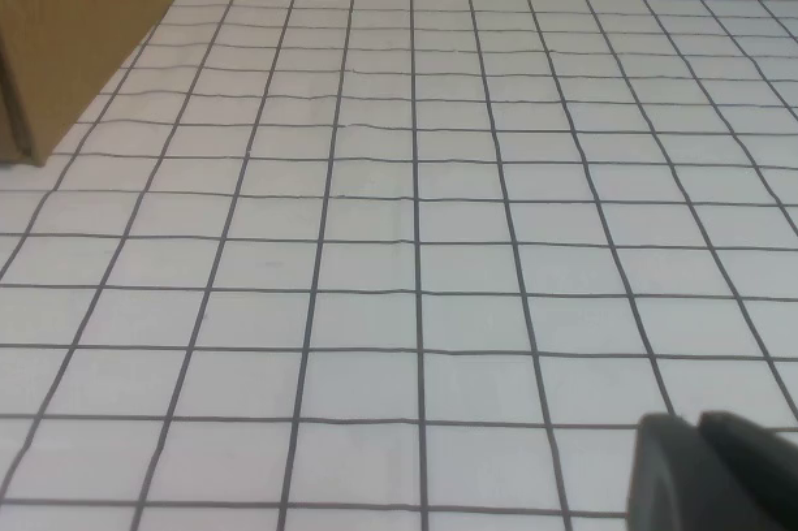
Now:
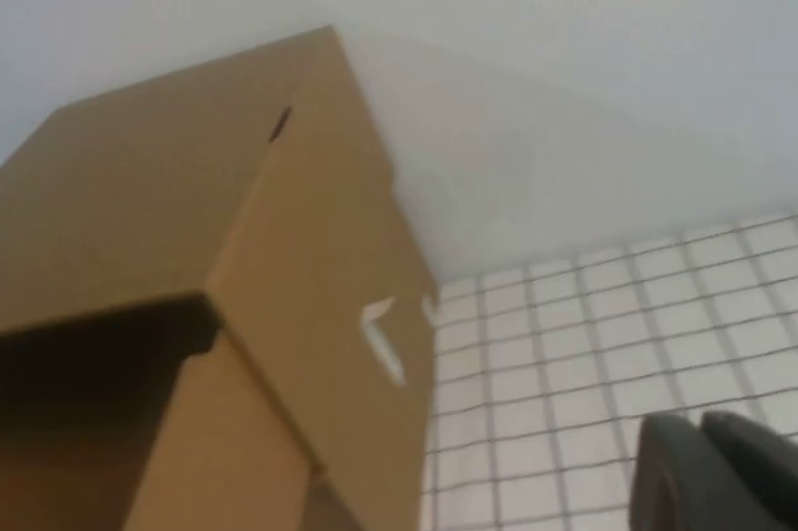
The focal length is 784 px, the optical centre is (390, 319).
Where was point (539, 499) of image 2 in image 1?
[234, 113]
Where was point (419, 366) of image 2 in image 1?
out of view
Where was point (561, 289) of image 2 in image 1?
out of view
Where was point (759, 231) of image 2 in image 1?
out of view
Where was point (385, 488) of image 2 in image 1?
[47, 34]
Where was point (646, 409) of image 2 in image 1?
[376, 73]
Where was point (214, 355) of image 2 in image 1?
out of view
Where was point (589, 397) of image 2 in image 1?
[320, 58]
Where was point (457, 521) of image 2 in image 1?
[130, 116]
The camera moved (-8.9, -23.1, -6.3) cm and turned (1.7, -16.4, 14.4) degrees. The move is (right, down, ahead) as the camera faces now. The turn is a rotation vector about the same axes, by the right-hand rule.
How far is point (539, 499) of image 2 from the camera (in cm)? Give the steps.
In image 1: (234, 113)
Lens distortion: small
Corrected for the turn = (234, 113) rotated by (-1.7, 16.4, -14.4) degrees = (417, 158)
Disparity in y = 158 − 499 = -341 px
Pixels from centre = 158 − 319 = -161 px
Depth = (focal length × move down − pixels from centre × move ahead) ÷ disparity = (784 × (-23.1) − (-161) × (-6.3)) ÷ (-341) = (-18110.4 − 1014.3) ÷ (-341) = -19124.7 ÷ (-341) = 56.1 cm
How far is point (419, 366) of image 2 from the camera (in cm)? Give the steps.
In image 1: out of view, so can't triangulate
Depth ≈ 67.9 cm
